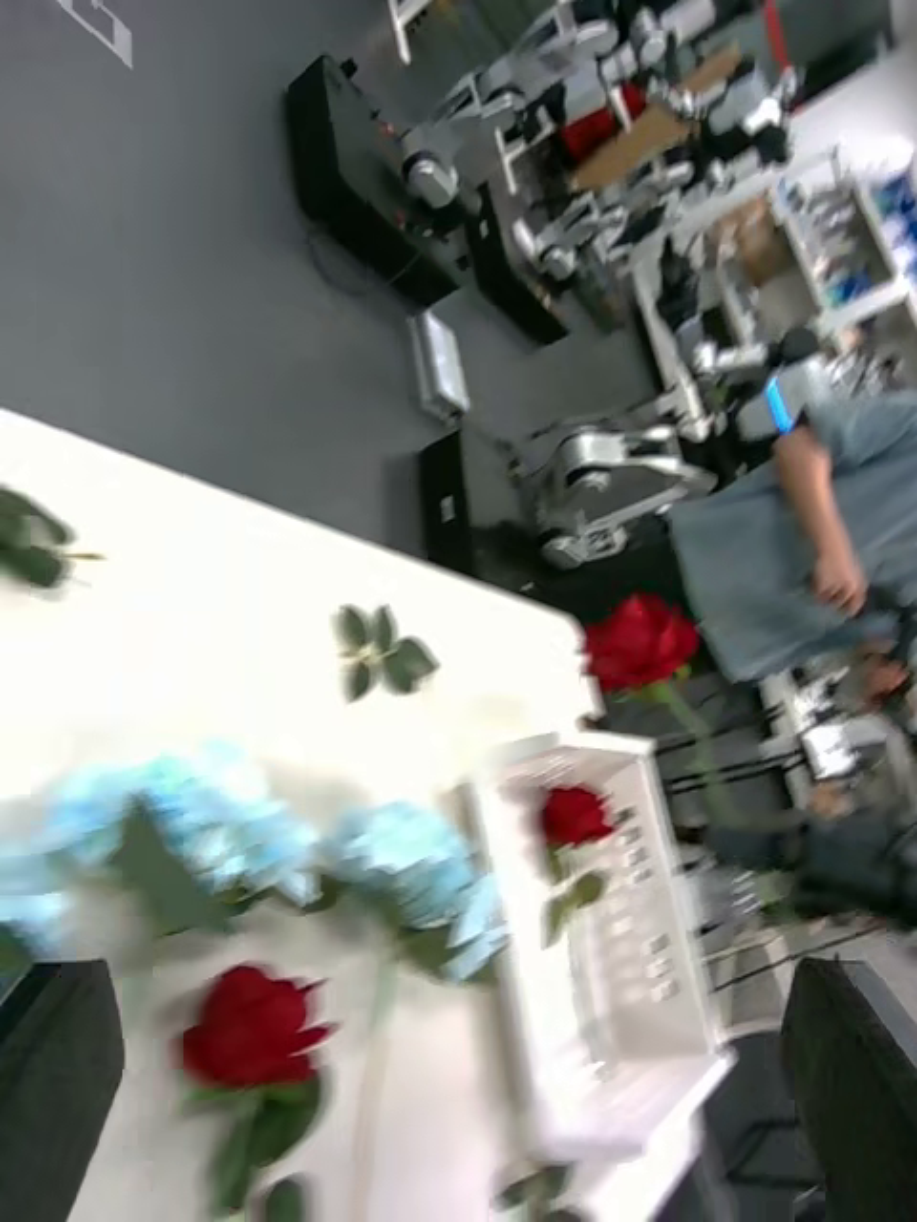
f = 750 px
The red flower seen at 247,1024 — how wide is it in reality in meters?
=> The red flower seen at 247,1024: about 0.071 m.
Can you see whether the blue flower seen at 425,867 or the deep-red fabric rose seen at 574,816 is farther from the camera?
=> The deep-red fabric rose is further.
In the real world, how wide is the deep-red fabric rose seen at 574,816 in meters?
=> 0.079 m or so.
